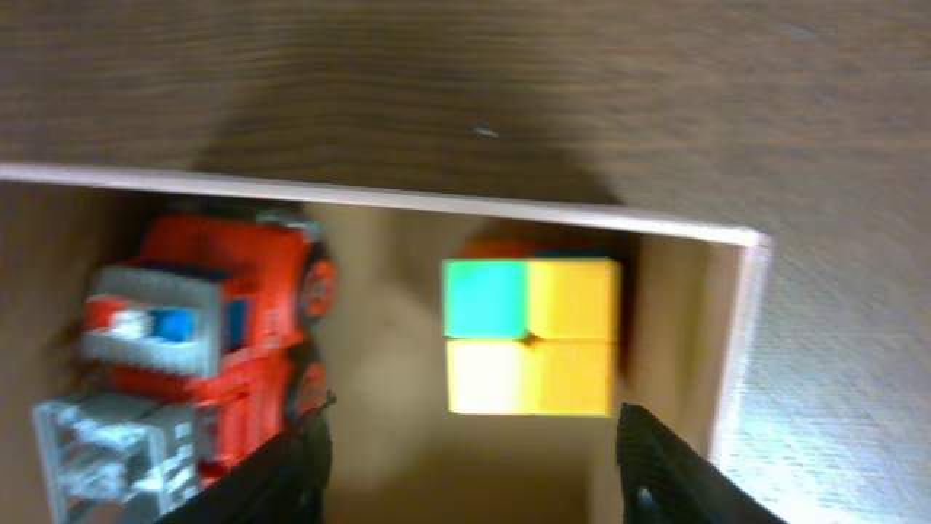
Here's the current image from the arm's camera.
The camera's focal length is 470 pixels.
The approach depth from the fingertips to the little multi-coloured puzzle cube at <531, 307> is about 0.052 metres.
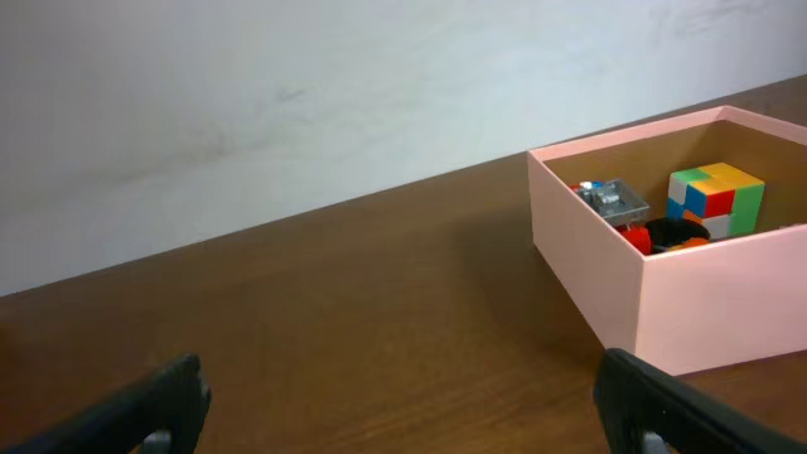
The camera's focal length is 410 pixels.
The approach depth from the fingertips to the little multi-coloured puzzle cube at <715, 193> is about 0.255 metres.
